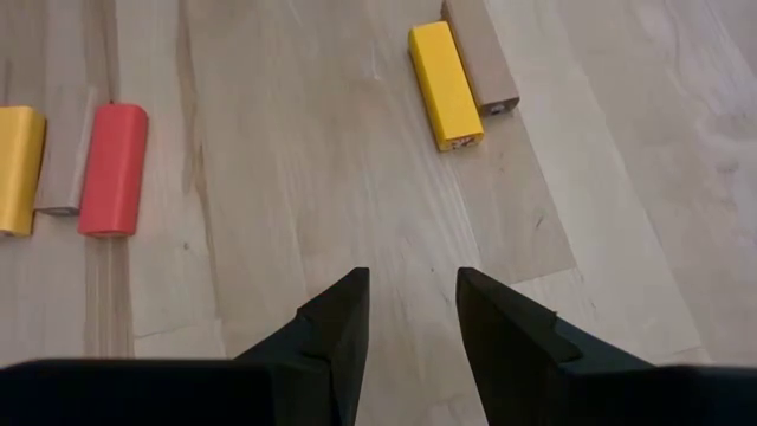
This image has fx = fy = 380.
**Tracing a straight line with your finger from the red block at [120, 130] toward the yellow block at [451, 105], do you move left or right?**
Right

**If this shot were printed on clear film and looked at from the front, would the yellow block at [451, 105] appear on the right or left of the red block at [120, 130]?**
Right

